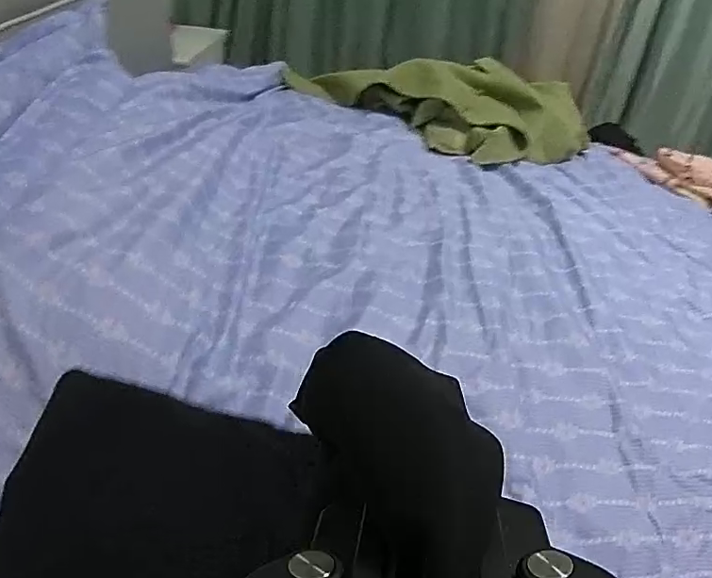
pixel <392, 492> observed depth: 0.09 metres
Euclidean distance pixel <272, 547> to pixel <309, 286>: 0.44 metres
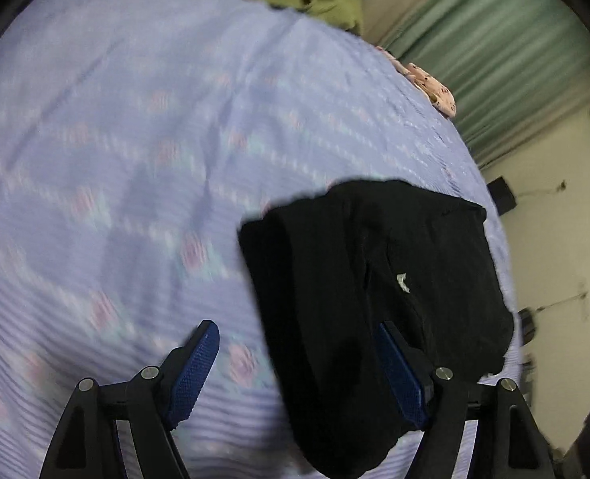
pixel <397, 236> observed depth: 0.20 metres
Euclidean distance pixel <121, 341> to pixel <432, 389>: 0.13 metres
